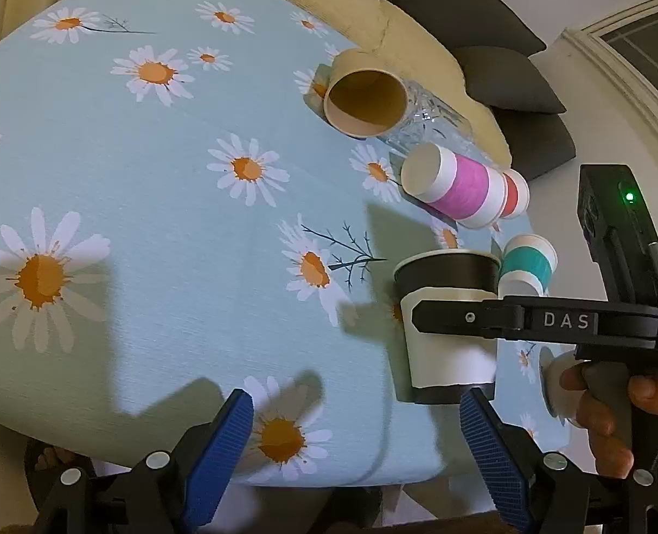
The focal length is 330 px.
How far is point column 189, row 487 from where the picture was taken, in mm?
Its depth is about 63 mm.
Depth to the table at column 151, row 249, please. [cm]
Depth: 14.4 cm.
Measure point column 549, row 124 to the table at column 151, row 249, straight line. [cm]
roughly 114.6 cm
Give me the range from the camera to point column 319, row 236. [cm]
Around 21.5 cm.
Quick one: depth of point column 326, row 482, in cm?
Somewhere near 15.7 cm.
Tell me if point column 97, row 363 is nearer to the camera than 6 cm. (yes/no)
no
